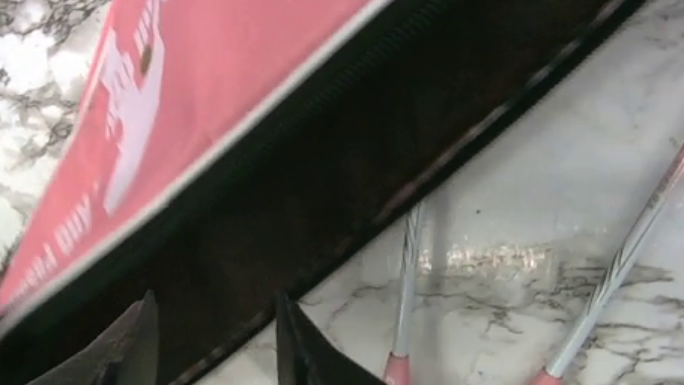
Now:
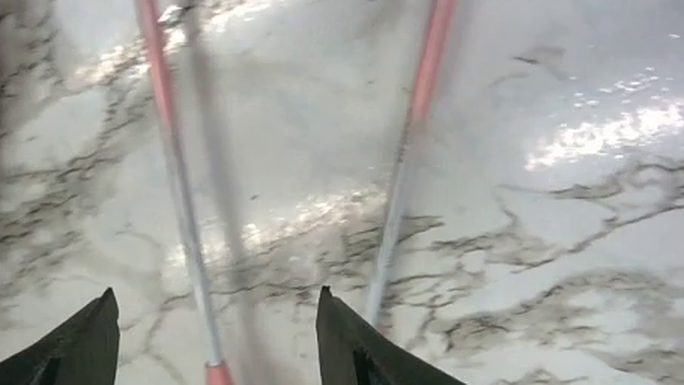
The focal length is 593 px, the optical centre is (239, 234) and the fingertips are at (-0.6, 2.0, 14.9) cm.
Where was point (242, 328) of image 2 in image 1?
[427, 331]
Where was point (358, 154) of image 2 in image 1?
[600, 192]
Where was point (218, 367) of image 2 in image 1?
[402, 359]
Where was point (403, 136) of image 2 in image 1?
[661, 184]
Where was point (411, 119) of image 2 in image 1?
[675, 170]
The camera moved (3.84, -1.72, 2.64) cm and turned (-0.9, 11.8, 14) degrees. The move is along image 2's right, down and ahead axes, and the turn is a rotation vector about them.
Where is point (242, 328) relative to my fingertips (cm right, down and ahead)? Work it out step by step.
Same point in image 1: (427, 331)
Lens distortion: small
With the camera's turn undone = (427, 331) rotated by (0.9, -11.8, -14) degrees = (316, 286)
Shift in x = 316 - 242 = 74 px
Pixels from centre = 316 - 239 = 77 px
Depth = (focal length · move right - pixels from centre · move ahead) / shift = (593 · 3.84 - 77 · 2.64) / 74 = (2277.12 - 203.28) / 74 = 2073.84 / 74 = 28.0 cm
Right of the camera = (x - centre x) · depth / focal length = (242 - 239) · 28.0 / 593 = 0.1 cm
Down from the camera = (y - centre y) · depth / focal length = (328 - 234) · 28.0 / 593 = 4.4 cm
From the fingertips = (right, down, depth) - fingertips = (0.1, 4.4, 28.0) - (-0.6, 2.0, 14.9) = (0.7, 2.4, 13.1) cm
If I closed now, would that point be between the fingertips? no
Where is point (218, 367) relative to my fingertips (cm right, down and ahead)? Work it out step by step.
Same point in image 1: (402, 359)
Lens distortion: small
With the camera's turn undone = (402, 359) rotated by (0.9, -11.8, -14) degrees = (300, 318)
Shift in x = 300 - 218 = 82 px
Pixels from centre = 300 - 239 = 61 px
Depth = (focal length · move right - pixels from centre · move ahead) / shift = (593 · 3.84 - 61 · 2.64) / 82 = (2277.12 - 161.04) / 82 = 2116.08 / 82 = 25.8 cm
Right of the camera = (x - centre x) · depth / focal length = (218 - 239) · 25.8 / 593 = -0.9 cm
Down from the camera = (y - centre y) · depth / focal length = (367 - 234) · 25.8 / 593 = 5.8 cm
From the fingertips = (right, down, depth) - fingertips = (-0.9, 5.8, 25.8) - (-0.6, 2.0, 14.9) = (-0.3, 3.8, 10.9) cm
If I closed now, would that point be between the fingertips? no
